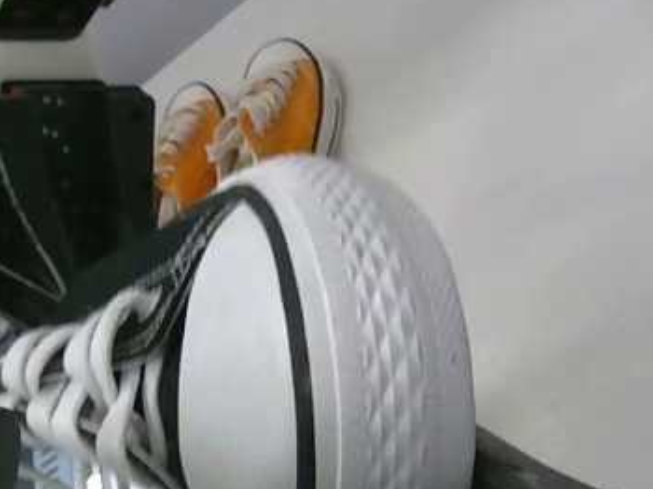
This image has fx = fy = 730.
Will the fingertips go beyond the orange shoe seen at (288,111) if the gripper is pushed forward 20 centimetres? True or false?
False
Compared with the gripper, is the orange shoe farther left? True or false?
False
